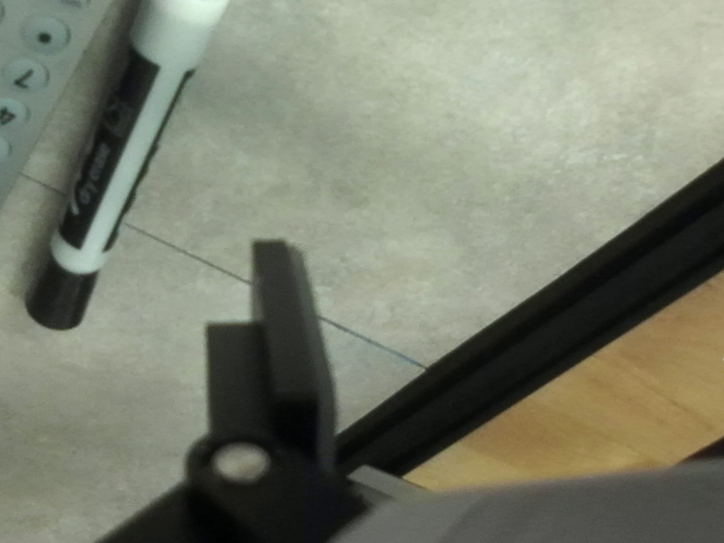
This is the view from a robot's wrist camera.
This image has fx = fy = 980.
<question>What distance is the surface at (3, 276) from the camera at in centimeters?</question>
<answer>28.7 centimetres</answer>
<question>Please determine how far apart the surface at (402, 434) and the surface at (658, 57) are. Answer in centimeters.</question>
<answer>15.7 centimetres</answer>
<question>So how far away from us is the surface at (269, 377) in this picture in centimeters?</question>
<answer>11.5 centimetres</answer>
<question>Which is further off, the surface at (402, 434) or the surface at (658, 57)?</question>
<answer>the surface at (402, 434)</answer>
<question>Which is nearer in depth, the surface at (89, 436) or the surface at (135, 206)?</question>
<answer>the surface at (135, 206)</answer>
